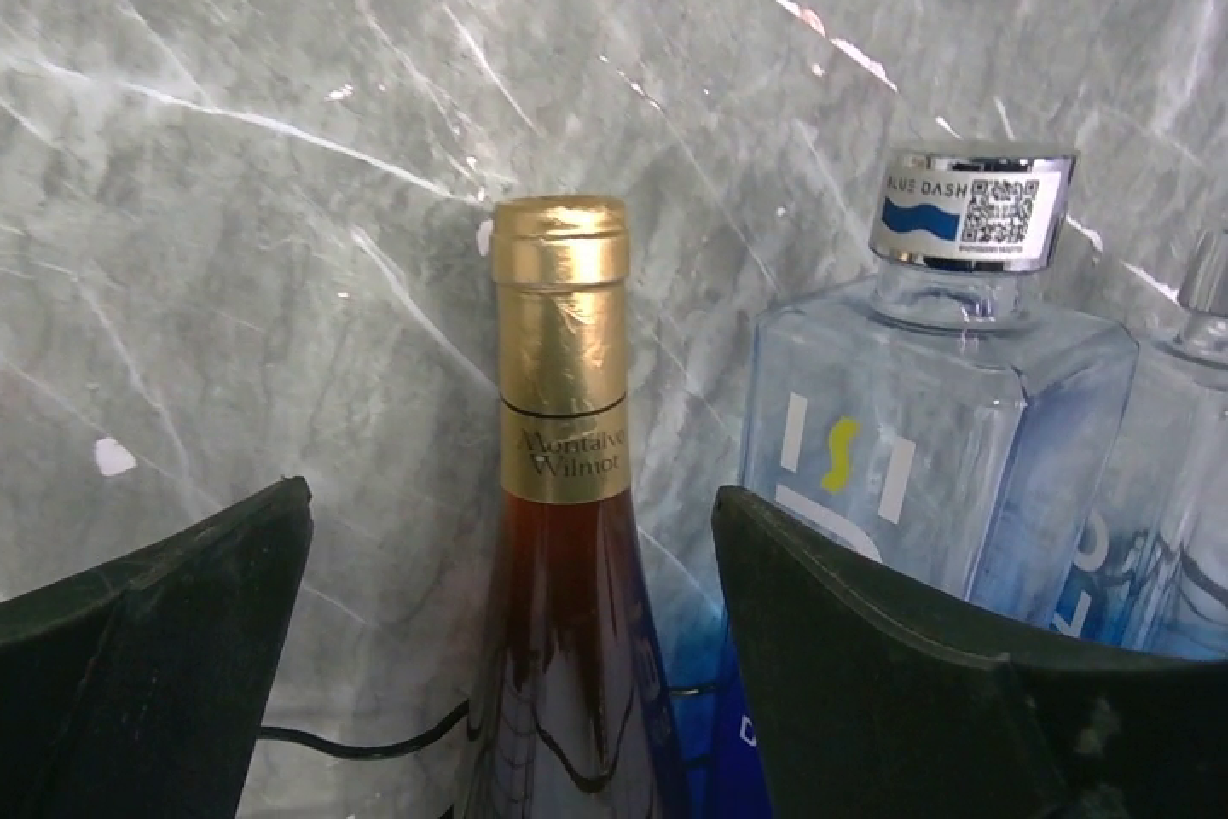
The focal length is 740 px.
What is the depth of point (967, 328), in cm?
14.3
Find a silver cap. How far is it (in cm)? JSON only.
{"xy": [976, 195], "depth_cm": 13.4}
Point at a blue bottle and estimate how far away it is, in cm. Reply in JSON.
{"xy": [940, 388], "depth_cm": 13.9}
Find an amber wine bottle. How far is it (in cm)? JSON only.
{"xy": [573, 749], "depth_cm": 17.9}
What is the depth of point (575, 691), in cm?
17.5
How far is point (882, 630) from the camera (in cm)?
7.6
